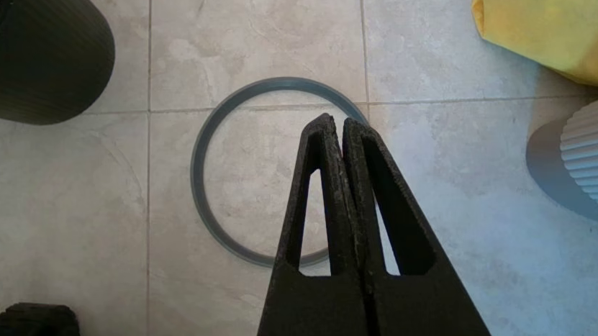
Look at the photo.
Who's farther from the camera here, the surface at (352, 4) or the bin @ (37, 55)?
surface at (352, 4)
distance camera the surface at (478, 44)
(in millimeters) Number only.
638
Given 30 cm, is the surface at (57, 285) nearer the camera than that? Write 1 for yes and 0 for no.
0
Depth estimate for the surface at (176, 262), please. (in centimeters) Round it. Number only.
63
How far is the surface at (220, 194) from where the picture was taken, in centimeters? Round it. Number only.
64
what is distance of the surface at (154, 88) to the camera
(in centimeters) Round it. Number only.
65
